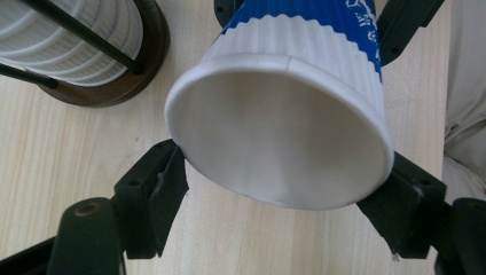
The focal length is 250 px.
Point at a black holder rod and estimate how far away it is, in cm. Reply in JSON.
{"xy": [60, 20], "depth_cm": 10.4}
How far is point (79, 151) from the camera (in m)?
0.190
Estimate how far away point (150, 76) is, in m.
0.188
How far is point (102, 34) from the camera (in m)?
0.140
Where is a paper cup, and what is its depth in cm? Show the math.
Location: (285, 48)
Edges: (166, 104), (383, 104)
Size in the image = 383 - 166 = 217 px
Actual size ~ 5.5 cm
Distance from the camera = focal length * actual size / size in the image = 250 * 5.5 / 217 = 6.3 cm
